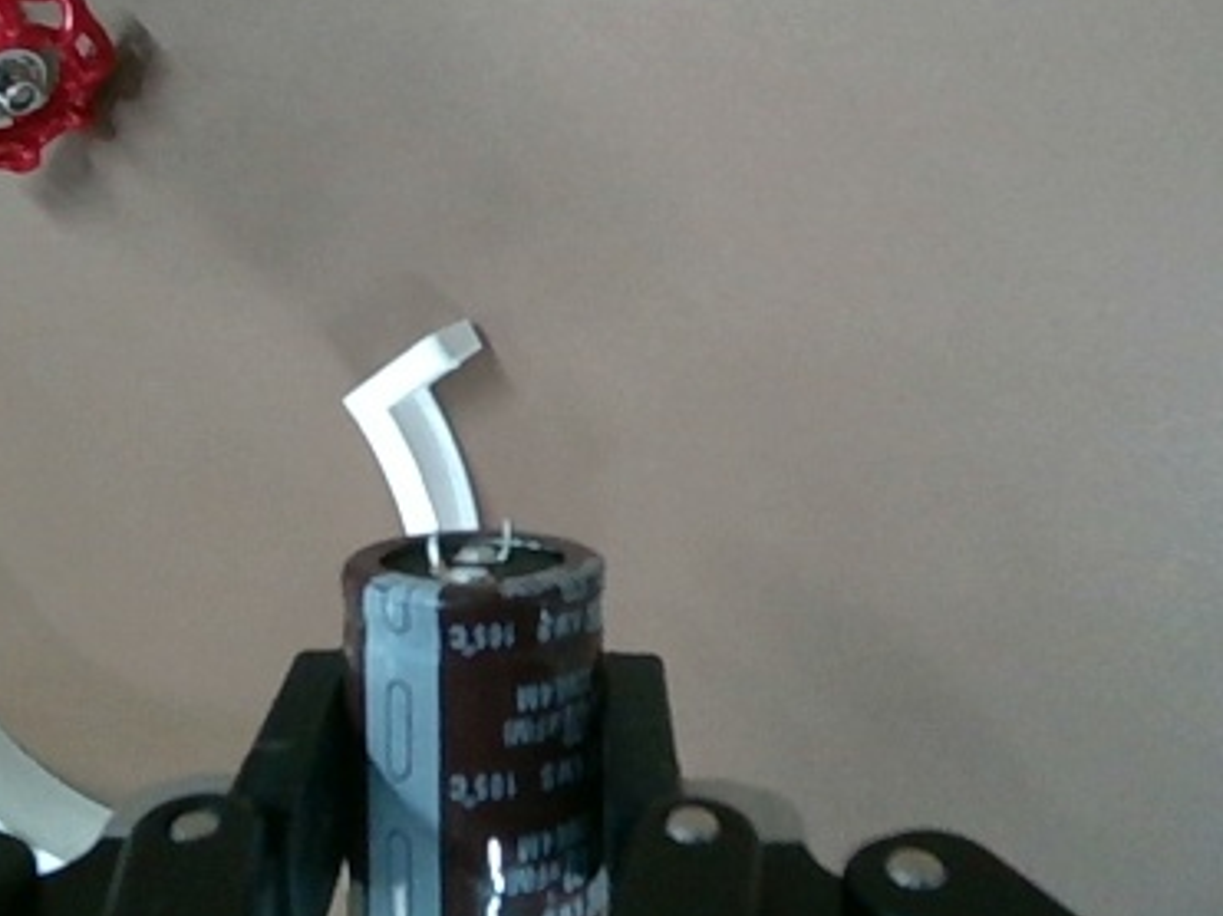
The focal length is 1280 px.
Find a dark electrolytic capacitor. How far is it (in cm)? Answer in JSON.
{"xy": [473, 627], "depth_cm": 13.2}
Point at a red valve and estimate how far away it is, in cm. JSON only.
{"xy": [4, 60], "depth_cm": 27.6}
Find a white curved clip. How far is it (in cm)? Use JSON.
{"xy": [400, 420], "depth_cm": 27.5}
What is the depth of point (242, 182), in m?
0.303
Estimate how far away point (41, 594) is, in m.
0.330
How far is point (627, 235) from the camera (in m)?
0.281
